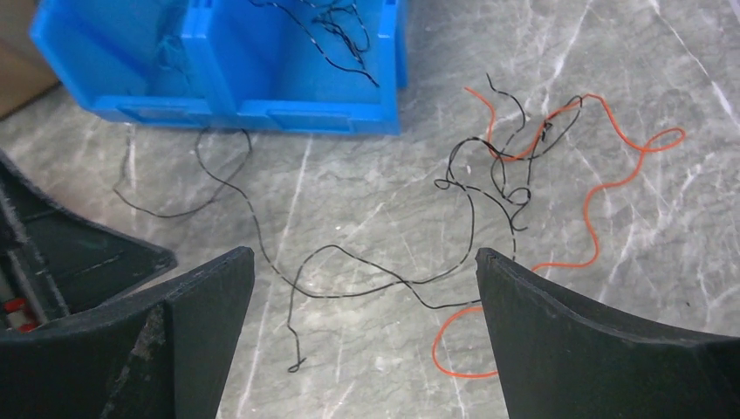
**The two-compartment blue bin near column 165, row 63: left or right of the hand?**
left

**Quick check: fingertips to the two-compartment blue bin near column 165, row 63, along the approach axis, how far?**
311 mm

